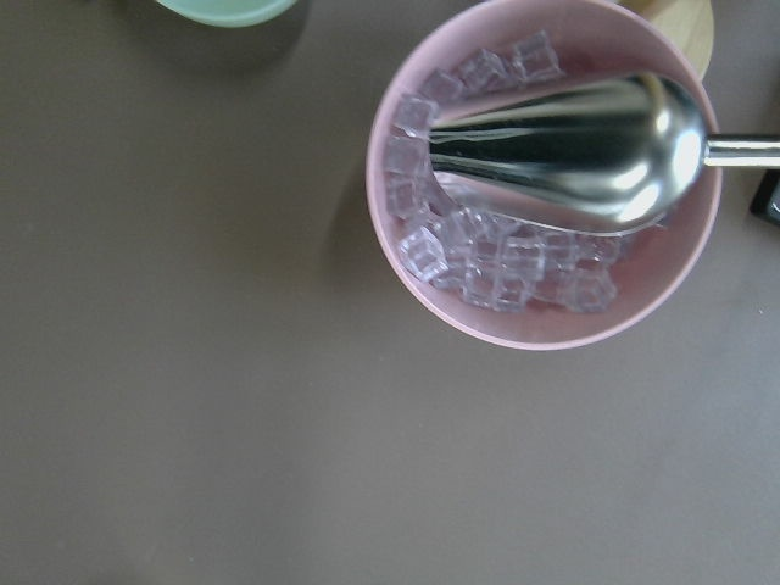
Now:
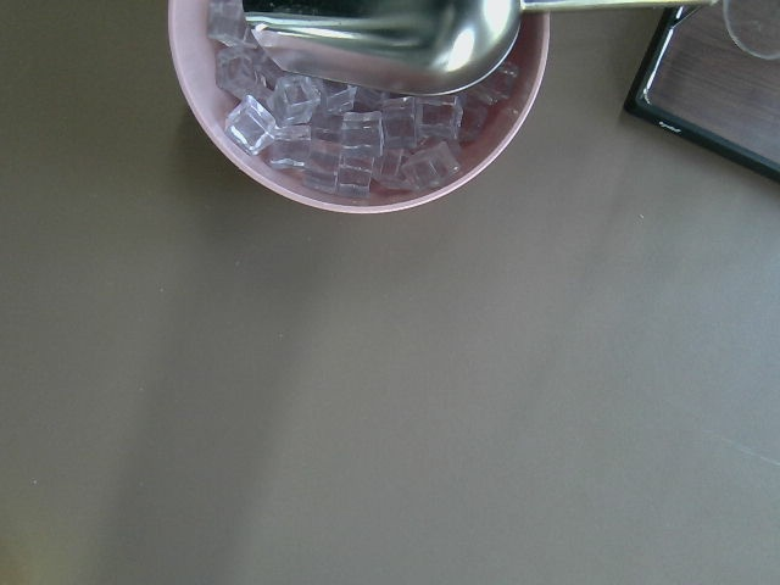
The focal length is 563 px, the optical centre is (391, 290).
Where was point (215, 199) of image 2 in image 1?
[361, 298]
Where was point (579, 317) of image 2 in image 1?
[699, 407]
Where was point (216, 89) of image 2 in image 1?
[386, 213]
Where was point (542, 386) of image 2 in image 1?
[663, 471]
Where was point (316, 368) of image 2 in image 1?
[454, 456]
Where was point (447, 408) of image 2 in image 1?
[574, 492]
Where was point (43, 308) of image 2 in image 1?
[200, 402]
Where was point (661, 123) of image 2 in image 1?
out of view
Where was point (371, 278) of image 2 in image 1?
[506, 372]
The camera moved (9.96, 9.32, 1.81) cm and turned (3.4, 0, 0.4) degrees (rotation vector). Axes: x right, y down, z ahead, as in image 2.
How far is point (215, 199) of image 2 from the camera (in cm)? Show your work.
Same point in image 1: (361, 298)
Lens distortion: small
With the camera's turn undone = (361, 298) rotated by (-3.4, 0, -0.4) degrees = (361, 332)
Disparity in x = 361 − 215 = 146 px
Pixels from centre = 361 − 391 = -30 px
Depth = (focal length × move right − pixels from centre × move ahead) ÷ disparity = (563 × 9.96 − (-30) × 1.81) ÷ 146 = (5607.48 − (-54.3)) ÷ 146 = 5661.78 ÷ 146 = 38.8 cm
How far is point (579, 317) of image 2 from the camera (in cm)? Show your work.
Same point in image 1: (699, 407)
Lens distortion: small
With the camera's turn undone = (699, 407) rotated by (-3.4, 0, -0.4) degrees = (704, 440)
Disparity in x = 704 − 579 = 125 px
Pixels from centre = 704 − 391 = 313 px
Depth = (focal length × move right − pixels from centre × move ahead) ÷ disparity = (563 × 9.96 − 313 × 1.81) ÷ 125 = (5607.48 − 566.53) ÷ 125 = 5040.95 ÷ 125 = 40.3 cm
